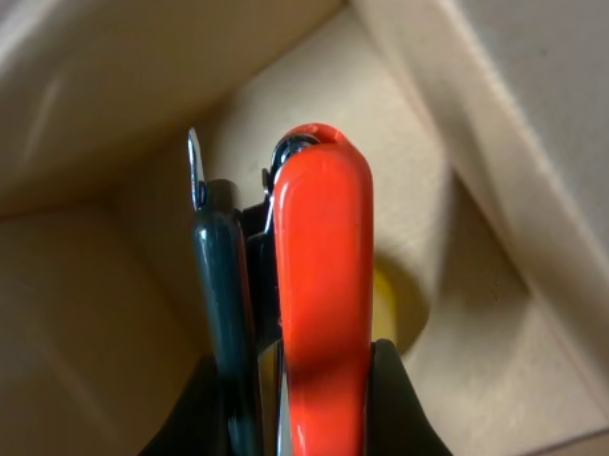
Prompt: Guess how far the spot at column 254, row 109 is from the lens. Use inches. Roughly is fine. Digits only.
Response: 7

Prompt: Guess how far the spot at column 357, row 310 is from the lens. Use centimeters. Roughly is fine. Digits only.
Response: 7

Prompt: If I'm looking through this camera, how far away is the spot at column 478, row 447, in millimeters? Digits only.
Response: 177

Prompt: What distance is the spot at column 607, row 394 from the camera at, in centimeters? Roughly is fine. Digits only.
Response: 15

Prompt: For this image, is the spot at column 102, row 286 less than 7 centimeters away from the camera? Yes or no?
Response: No.

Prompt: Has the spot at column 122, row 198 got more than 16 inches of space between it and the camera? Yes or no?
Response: No.

